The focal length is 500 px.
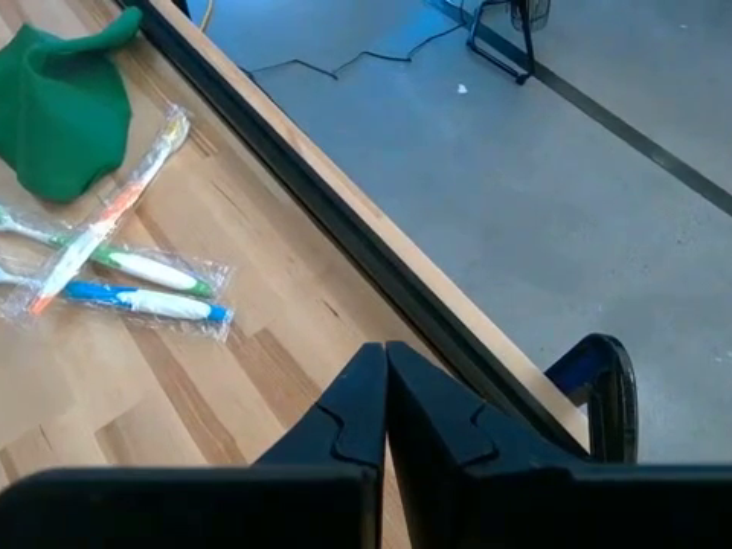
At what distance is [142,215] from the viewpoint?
34.3cm

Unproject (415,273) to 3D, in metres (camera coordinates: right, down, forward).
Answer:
(0.031, 0.000, 0.312)

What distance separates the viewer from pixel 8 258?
320mm

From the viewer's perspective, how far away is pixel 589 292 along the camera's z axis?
134.6cm

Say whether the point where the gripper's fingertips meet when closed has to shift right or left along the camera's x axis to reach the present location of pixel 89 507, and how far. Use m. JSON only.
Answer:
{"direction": "left", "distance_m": 0.025}

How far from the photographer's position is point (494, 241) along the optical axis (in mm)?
1412

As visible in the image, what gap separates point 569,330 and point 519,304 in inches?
5.46

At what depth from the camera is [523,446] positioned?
62 mm

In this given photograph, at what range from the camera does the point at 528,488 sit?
0.042m

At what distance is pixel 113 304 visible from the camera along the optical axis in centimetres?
29.9

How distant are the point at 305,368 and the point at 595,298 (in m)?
1.227

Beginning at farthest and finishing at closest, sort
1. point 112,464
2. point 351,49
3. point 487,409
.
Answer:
1. point 351,49
2. point 112,464
3. point 487,409

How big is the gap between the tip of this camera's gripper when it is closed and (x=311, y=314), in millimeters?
206

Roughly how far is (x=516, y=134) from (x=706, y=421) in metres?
0.968

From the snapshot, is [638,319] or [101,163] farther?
[638,319]

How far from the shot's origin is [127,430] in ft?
0.885

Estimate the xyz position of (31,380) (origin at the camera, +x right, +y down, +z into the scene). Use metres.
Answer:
(-0.199, 0.063, 0.281)

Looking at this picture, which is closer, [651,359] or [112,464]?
[112,464]

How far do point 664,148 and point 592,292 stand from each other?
653mm

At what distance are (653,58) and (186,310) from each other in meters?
2.140

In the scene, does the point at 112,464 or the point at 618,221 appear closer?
the point at 112,464

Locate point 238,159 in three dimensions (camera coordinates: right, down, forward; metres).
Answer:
(-0.098, -0.088, 0.373)

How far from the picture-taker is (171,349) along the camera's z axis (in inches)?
11.61

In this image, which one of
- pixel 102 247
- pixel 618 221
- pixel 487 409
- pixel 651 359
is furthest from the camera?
pixel 618 221

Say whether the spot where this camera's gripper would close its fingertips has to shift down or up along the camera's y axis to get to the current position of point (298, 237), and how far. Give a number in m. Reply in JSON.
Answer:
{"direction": "up", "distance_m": 0.044}

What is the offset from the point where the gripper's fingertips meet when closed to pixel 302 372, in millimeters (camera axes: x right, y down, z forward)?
(-43, 40, 183)

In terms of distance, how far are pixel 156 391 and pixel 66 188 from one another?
168mm
